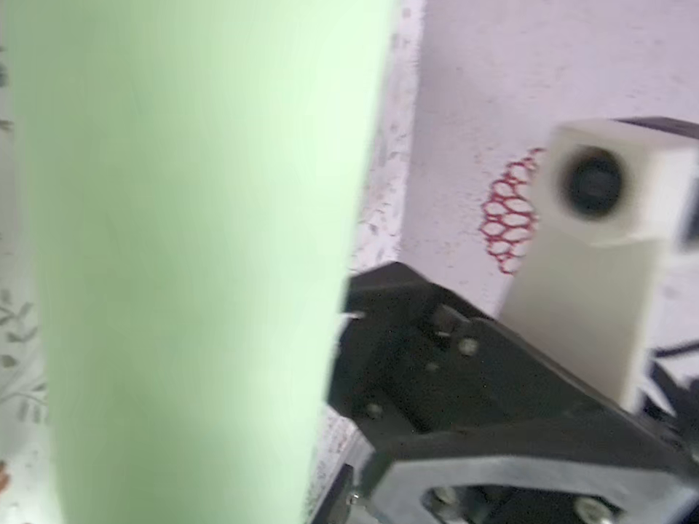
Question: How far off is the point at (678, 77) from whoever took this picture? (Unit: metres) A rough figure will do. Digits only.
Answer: 0.59

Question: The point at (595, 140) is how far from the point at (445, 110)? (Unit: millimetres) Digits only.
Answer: 488

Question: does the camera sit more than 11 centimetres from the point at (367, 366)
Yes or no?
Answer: Yes.

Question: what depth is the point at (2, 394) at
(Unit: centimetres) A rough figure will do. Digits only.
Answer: 13

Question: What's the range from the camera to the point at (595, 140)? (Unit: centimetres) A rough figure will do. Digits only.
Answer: 18

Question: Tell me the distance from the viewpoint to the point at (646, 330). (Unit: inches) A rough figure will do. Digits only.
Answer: 8

